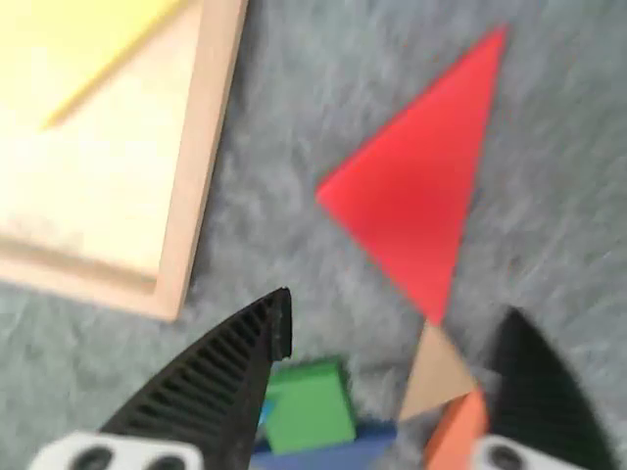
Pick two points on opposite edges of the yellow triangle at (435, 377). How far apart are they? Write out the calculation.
Real size: about 2.7 cm
Edge pixels: (412, 371), (473, 388)
Apparent size = sqrt((473 - 412)^2 + (388 - 371)^2) = 63 px
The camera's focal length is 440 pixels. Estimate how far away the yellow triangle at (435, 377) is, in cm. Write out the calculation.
Depth = focal length * real size / apparent size = 440 * 2.7 / 63 = 18.9 cm
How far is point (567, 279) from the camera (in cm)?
16.7
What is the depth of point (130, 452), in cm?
7.1
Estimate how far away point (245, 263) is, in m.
0.165
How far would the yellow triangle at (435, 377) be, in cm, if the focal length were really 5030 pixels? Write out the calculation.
Depth = focal length * real size / apparent size = 5030 * 2.7 / 63 = 215.6 cm
